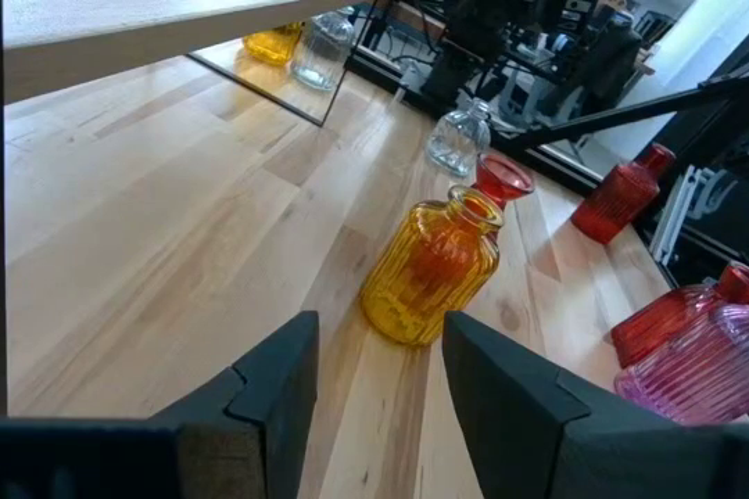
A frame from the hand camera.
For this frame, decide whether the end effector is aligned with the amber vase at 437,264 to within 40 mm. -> Nope.
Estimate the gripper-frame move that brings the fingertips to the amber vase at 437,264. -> Right: 39 mm, down: 35 mm, forward: 136 mm.
